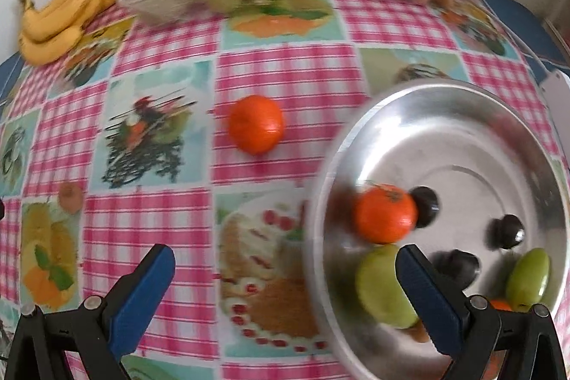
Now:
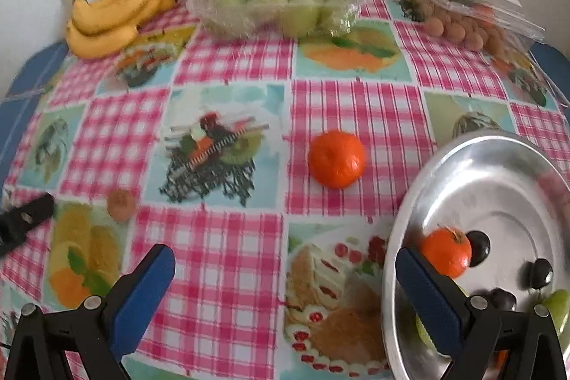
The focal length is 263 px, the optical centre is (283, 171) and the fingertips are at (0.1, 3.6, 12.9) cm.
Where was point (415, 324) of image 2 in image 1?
[358, 297]
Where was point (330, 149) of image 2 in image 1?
[245, 115]
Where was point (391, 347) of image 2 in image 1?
[329, 321]
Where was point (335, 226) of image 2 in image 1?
[262, 193]
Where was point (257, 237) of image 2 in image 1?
[188, 212]
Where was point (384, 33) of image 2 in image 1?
out of view
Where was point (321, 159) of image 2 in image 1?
[237, 126]
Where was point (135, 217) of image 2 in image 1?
[84, 208]
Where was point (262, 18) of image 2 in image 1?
out of view
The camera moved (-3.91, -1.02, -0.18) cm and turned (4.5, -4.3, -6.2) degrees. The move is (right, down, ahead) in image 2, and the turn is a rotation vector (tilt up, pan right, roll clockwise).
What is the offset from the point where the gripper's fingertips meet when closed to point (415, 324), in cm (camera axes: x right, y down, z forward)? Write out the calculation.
Match in image 1: (358, 297)
Lens distortion: too large to triangulate
Estimated depth ≈ 13.4 cm
Right of the camera ≈ 8.6 cm
Down from the camera ≈ 10.0 cm
Offset = (right, down, depth) - fingertips = (8.6, 10.0, 13.4) - (0.1, 3.6, 12.9) = (8.5, 6.4, 0.5) cm
If I closed now, would that point be between the fingertips? no
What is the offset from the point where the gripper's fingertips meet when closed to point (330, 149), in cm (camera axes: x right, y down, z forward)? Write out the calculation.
Match in image 1: (245, 115)
Lens distortion: small
With the camera's turn undone = (245, 115) rotated by (-4.5, 4.3, 6.2) degrees = (270, 134)
Disparity in x = 270 - 330 = -60 px
Pixels from centre = 270 - 283 = -13 px
Depth = (focal length * move right - pixels from centre * move ahead) / disparity = (263 * (-3.91) - (-13) * (-0.18)) / (-60) = (-1028.33 - 2.34) / (-60) = -1030.67 / (-60) = 17.2 cm
Right of the camera = (x - centre x) * depth / focal length = (330 - 283) * 17.2 / 263 = 3.1 cm
Down from the camera = (y - centre y) * depth / focal length = (149 - 171) * 17.2 / 263 = -1.4 cm
Offset = (right, down, depth) - fingertips = (3.1, -1.4, 17.2) - (0.1, 3.6, 12.9) = (3.0, -5.0, 4.3) cm
If I closed now, would that point be between the fingertips? no
